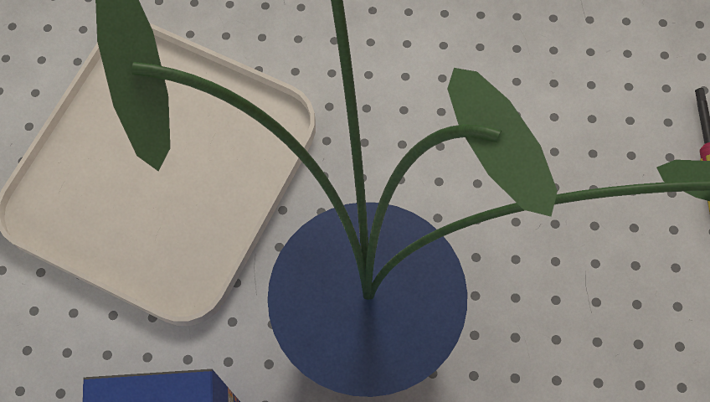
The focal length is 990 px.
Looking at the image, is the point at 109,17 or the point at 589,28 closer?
the point at 109,17

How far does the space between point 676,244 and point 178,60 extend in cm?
36.6

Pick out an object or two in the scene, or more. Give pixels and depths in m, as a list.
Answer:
- tray (148,214): 0.665 m

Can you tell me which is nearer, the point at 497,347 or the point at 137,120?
the point at 137,120

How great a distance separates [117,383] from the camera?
1.452ft

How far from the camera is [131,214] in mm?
665

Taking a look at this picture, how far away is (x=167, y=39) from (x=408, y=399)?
0.307 meters

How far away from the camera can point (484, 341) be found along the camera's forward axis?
635mm

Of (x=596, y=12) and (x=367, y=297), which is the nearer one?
(x=367, y=297)

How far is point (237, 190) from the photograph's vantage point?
67.0 centimetres

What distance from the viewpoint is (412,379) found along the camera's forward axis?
1.733 feet

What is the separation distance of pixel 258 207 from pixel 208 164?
0.154 ft

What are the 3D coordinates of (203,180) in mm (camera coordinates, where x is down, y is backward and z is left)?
(-14, -673, 103)

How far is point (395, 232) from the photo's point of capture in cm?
55.6

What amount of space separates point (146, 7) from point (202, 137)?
116mm

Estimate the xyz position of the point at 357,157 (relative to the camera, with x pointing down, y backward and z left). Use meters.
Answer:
(-0.017, -0.383, -0.001)

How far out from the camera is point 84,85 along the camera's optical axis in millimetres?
699

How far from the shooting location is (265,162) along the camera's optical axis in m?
0.677
